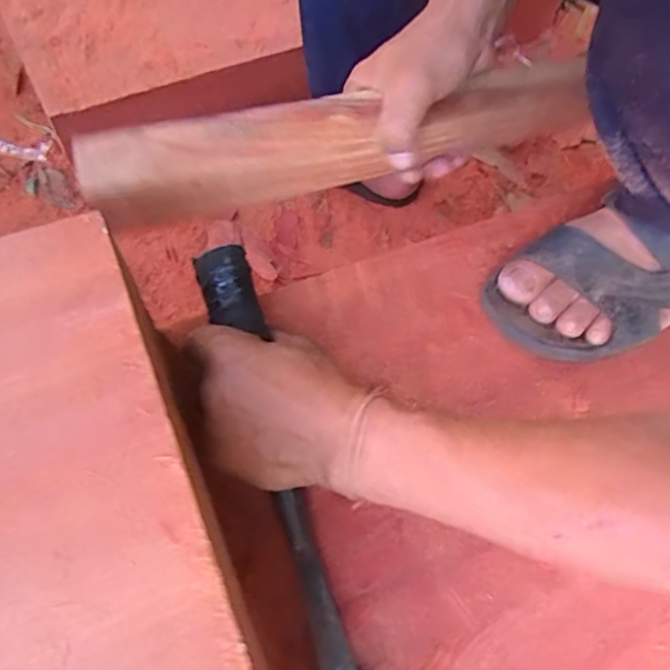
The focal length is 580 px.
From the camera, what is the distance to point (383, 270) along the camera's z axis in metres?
0.453

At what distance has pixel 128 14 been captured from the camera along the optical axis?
74.3 cm

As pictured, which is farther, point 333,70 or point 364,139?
point 333,70

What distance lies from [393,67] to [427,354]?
0.638 feet

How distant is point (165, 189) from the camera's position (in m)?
0.364

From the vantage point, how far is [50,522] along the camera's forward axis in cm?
23.2

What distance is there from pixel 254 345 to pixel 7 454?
14.1 centimetres

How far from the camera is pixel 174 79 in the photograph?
69.5 centimetres

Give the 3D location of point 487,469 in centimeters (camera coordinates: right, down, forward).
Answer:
(6.9, 6.1, 26.2)

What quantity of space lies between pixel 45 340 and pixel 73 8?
66.6cm

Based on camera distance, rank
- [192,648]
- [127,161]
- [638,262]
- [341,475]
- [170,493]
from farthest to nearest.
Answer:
[638,262] > [127,161] > [341,475] > [170,493] > [192,648]

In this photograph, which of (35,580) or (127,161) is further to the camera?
(127,161)

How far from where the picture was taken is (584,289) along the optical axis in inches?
16.21

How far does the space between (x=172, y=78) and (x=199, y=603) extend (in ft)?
2.103

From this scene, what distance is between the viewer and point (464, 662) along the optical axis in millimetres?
339

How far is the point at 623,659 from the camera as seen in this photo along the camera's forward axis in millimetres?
346

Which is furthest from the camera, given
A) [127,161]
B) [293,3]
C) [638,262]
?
[293,3]

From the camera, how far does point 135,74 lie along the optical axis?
69.1 cm

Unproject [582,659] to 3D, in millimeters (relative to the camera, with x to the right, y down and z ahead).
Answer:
(146, 192, 344)

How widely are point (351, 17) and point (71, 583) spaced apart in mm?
498

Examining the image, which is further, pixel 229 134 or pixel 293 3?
pixel 293 3

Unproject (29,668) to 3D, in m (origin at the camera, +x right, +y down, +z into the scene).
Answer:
(-0.110, 0.120, 0.210)

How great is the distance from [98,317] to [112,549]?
0.346 ft
